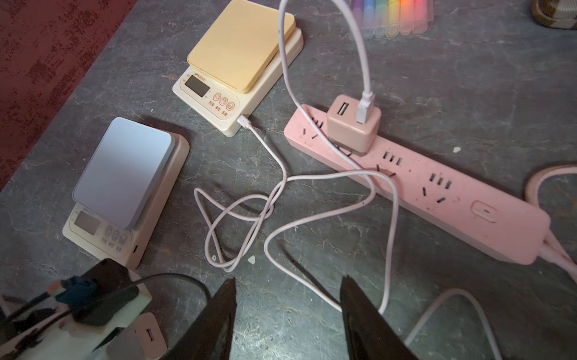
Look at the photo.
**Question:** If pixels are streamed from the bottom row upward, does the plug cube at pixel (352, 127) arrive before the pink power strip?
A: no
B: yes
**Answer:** A

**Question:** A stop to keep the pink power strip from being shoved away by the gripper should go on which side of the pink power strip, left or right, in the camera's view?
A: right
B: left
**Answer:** A

